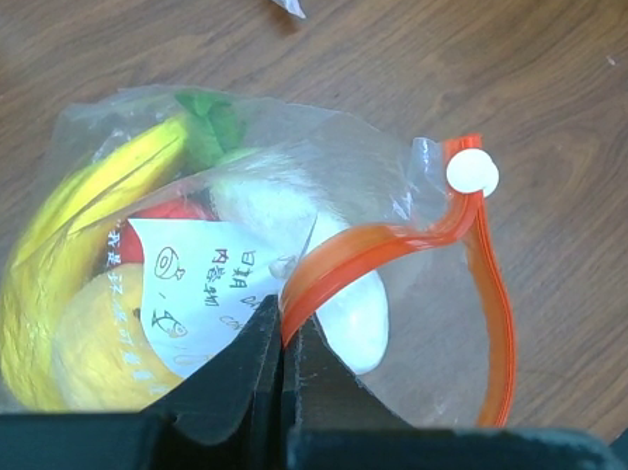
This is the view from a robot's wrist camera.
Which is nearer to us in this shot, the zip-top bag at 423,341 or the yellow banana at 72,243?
The yellow banana
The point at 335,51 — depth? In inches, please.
14.1 in
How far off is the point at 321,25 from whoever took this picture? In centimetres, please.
35.7 cm
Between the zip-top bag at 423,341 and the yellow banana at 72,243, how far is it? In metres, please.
0.218 m
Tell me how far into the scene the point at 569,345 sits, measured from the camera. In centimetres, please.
36.6 cm
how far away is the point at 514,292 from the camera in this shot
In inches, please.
14.3 in
